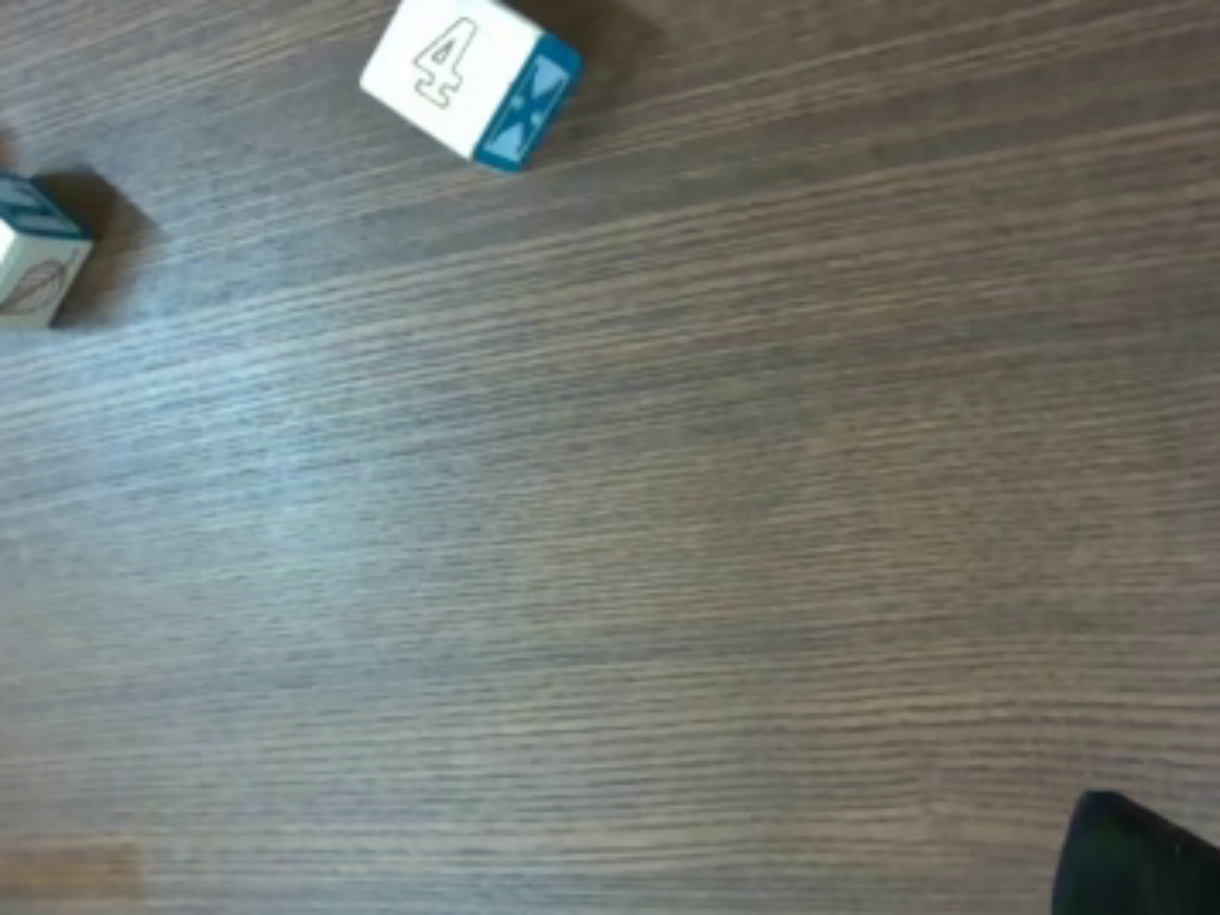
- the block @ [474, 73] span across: 40 mm
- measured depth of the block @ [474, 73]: 226 mm
